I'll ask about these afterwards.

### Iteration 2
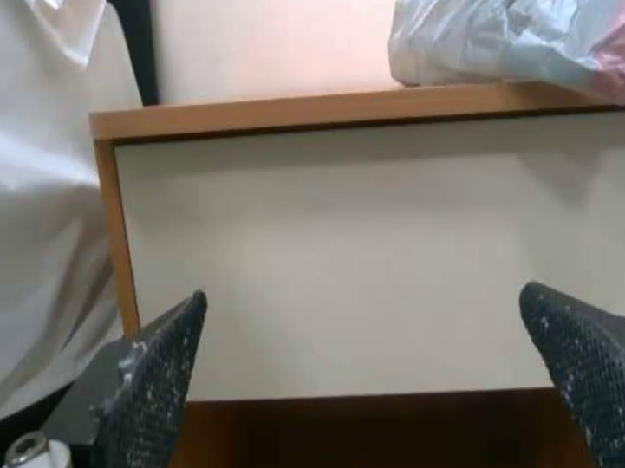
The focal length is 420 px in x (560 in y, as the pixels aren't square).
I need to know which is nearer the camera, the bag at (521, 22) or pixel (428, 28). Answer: The bag at (521, 22) is closer to the camera.
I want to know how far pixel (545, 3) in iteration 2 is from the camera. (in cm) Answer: Maybe 23.4 cm.
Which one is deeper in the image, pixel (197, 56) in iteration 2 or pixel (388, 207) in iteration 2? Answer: Pixel (197, 56) in iteration 2.

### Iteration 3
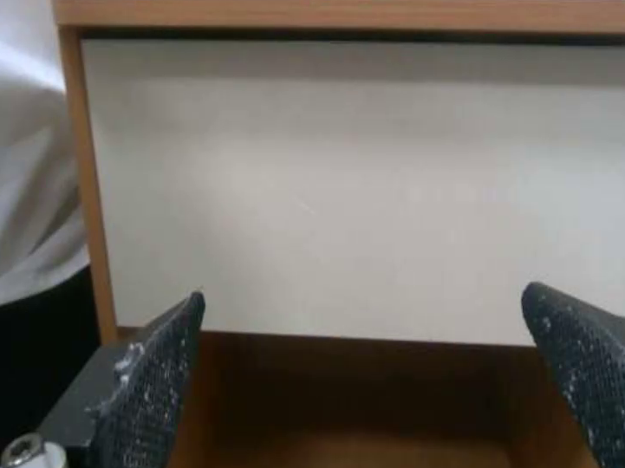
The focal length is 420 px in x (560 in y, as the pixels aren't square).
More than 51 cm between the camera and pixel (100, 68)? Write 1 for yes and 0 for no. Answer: 0
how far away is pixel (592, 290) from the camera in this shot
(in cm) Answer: Around 27.2 cm.
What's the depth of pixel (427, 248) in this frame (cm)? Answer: 27.6 cm, roughly.
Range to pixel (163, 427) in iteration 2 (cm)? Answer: It's about 10.4 cm away.
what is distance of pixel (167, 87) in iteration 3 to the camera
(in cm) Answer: 26.9 cm.
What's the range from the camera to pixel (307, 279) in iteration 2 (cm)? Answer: Roughly 29.9 cm.
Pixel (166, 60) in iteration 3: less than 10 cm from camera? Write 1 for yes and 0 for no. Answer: 0
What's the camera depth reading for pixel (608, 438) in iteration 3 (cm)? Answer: 9.1 cm, roughly.
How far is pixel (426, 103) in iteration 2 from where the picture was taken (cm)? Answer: I'd estimate 25.4 cm.
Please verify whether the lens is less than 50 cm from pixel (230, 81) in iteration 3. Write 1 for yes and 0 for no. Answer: 1
